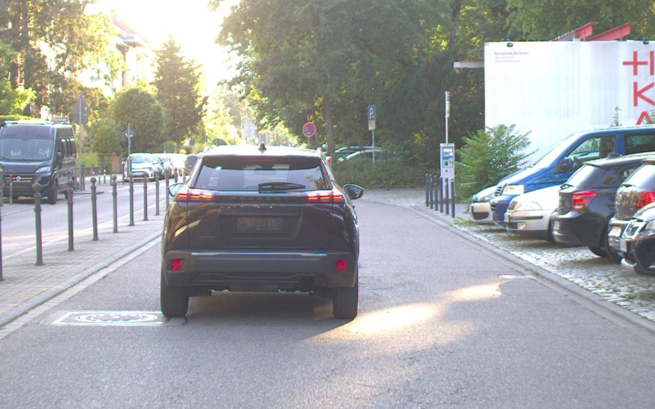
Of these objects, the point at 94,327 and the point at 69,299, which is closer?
the point at 94,327

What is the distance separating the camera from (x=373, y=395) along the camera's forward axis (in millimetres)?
11105

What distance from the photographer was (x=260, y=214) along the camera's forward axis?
14522mm

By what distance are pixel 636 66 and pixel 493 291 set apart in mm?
20714

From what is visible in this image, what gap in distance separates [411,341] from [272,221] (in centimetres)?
155

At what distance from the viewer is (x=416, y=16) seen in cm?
6829

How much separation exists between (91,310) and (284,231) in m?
2.75

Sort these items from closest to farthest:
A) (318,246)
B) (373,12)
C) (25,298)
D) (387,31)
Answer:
(318,246) < (25,298) < (387,31) < (373,12)

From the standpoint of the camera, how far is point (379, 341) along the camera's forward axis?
45.8ft

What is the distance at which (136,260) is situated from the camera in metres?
23.9

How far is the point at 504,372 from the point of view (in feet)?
39.8

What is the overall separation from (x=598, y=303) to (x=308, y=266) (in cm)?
453

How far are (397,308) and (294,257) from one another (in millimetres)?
2641

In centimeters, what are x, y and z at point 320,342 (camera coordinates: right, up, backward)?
(-5, -109, -1386)

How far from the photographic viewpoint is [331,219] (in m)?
14.5

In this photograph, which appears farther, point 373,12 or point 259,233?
point 373,12

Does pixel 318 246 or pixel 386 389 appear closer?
pixel 386 389

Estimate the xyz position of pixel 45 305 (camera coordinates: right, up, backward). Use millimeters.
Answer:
(-2677, -958, -16547)

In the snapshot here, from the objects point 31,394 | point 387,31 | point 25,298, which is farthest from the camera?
point 387,31

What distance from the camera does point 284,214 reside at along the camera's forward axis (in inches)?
571

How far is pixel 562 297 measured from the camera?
724 inches

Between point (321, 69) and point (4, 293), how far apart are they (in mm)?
51056

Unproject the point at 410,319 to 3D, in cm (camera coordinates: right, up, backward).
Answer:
(76, -104, -1585)
